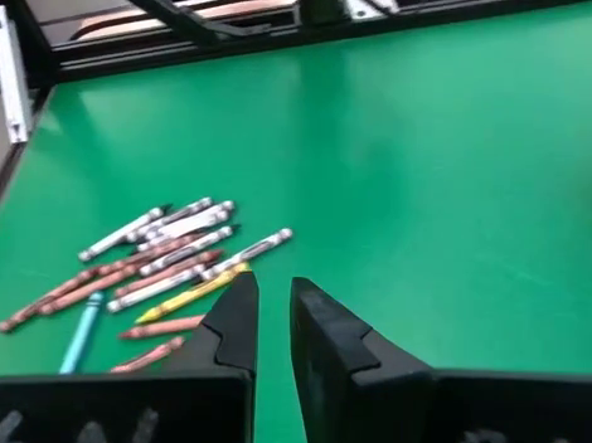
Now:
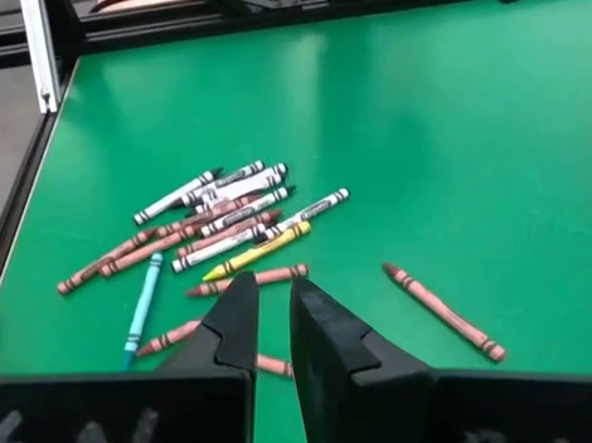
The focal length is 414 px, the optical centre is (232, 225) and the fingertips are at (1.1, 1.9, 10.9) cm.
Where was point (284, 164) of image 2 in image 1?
[232, 201]
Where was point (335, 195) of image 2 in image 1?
[277, 236]
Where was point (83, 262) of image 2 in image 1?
[27, 300]
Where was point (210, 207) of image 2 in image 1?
[153, 245]
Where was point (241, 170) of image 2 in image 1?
[188, 207]
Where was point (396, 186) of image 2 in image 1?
[343, 227]
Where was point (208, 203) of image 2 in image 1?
[152, 241]
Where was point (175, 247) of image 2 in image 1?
[115, 286]
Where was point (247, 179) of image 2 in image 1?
[193, 216]
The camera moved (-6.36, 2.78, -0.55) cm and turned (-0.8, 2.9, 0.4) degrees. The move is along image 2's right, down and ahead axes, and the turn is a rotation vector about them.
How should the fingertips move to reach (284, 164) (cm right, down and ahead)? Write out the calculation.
In image 1: (232, 201)
Lens distortion: small
With the camera's turn undone = (232, 201) rotated by (0.8, -2.9, -0.4) degrees = (211, 195)
Parallax in x = 211 - 284 = -73 px
Pixels from centre = 211 - 232 = -21 px
Depth = (focal length * move right - pixels from centre * move ahead) / parallax = (414 * (-6.36) - (-21) * (-0.55)) / (-73) = (-2633.04 - 11.55) / (-73) = -2644.59 / (-73) = 36.2 cm
Right of the camera = (x - centre x) * depth / focal length = (284 - 232) * 36.2 / 414 = 4.5 cm
Down from the camera = (y - centre y) * depth / focal length = (164 - 225) * 36.2 / 414 = -5.3 cm
Offset = (right, down, depth) - fingertips = (4.5, -5.3, 36.2) - (1.1, 1.9, 10.9) = (3.4, -7.2, 25.3) cm
Between the fingers? no
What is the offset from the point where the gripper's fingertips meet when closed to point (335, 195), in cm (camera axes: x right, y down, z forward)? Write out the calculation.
In image 1: (277, 236)
Lens distortion: small
With the camera's turn undone = (277, 236) rotated by (0.8, -2.9, -0.4) degrees = (256, 230)
Parallax in x = 256 - 335 = -79 px
Pixels from centre = 256 - 232 = 24 px
Depth = (focal length * move right - pixels from centre * move ahead) / parallax = (414 * (-6.36) - 24 * (-0.55)) / (-79) = (-2633.04 - (-13.2)) / (-79) = -2619.84 / (-79) = 33.2 cm
Right of the camera = (x - centre x) * depth / focal length = (335 - 232) * 33.2 / 414 = 8.3 cm
Down from the camera = (y - centre y) * depth / focal length = (195 - 225) * 33.2 / 414 = -2.4 cm
Offset = (right, down, depth) - fingertips = (8.3, -2.4, 33.2) - (1.1, 1.9, 10.9) = (7.2, -4.3, 22.3) cm
Between the fingers? no
